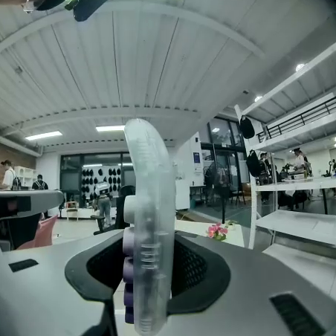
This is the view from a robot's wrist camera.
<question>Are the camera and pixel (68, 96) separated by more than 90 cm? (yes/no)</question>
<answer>yes</answer>
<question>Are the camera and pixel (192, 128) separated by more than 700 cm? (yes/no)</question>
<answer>no</answer>
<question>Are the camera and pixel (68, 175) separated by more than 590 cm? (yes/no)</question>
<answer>no</answer>
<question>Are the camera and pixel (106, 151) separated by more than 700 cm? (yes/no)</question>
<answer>no</answer>
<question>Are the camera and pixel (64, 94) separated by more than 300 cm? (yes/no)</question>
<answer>no</answer>
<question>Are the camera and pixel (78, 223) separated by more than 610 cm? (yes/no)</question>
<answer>no</answer>
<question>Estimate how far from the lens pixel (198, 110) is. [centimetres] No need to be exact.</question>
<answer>265</answer>
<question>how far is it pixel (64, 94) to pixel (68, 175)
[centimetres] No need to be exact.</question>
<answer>322</answer>
